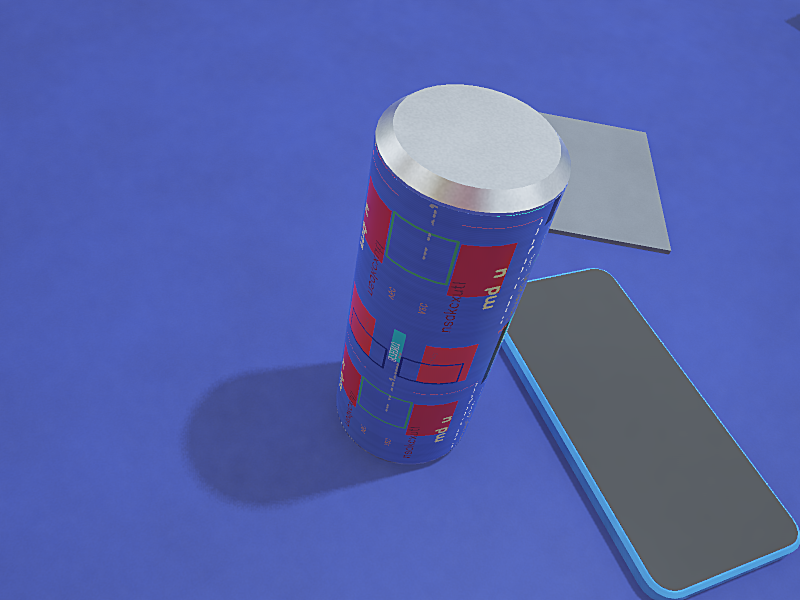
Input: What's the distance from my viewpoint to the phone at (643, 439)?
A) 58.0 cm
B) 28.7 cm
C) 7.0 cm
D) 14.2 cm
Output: B
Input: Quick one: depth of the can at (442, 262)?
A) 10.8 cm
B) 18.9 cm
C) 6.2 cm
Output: B
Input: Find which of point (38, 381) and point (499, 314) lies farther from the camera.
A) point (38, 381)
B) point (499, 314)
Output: A
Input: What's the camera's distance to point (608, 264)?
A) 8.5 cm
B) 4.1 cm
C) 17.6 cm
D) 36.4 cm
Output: D
